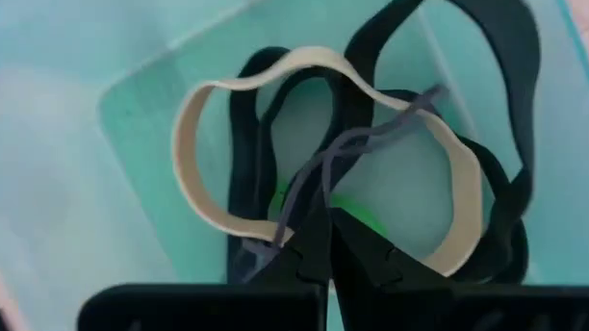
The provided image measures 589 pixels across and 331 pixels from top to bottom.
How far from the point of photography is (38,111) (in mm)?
171

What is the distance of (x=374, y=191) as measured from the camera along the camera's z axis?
14.6 centimetres

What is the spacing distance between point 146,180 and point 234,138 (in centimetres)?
5.9

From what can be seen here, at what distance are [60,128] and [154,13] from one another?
0.08m

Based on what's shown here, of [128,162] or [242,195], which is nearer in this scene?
[242,195]

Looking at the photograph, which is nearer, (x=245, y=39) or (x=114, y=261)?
(x=245, y=39)

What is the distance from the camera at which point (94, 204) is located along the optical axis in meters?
0.17

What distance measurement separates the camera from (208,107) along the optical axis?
15.5 centimetres

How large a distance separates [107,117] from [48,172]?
0.163 ft

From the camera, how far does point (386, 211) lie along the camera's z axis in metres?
0.15

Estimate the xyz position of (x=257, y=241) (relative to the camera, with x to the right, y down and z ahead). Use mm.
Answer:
(-16, 32, 133)

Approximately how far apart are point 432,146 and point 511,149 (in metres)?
0.03

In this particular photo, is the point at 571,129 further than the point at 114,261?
No

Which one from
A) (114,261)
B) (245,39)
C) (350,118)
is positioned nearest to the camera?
(350,118)

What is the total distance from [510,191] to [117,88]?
189 mm

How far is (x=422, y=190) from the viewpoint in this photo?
0.14 metres

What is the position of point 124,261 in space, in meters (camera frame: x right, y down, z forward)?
(-0.094, 0.053, 0.172)

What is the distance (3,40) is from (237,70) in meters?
0.13

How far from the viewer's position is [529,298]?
34 mm

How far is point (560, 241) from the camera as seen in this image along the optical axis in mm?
135

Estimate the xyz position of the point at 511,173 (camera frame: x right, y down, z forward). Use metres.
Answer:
(0.096, 0.004, 0.136)

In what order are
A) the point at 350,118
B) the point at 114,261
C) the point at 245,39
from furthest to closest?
the point at 114,261 → the point at 245,39 → the point at 350,118

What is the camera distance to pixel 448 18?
13.4cm
